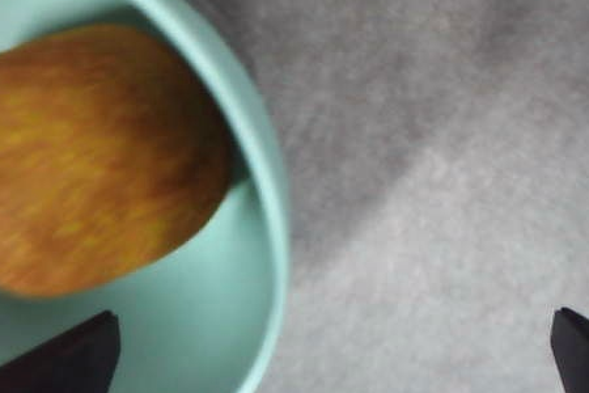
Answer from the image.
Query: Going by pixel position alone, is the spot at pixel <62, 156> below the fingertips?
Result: No.
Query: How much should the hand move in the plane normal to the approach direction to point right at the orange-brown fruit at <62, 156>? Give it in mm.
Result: Move 56 millimeters left and 35 millimeters up.
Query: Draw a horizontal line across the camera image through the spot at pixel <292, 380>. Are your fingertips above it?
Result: Yes.
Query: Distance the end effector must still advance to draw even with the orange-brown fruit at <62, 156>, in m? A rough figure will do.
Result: 0.01 meters or so.
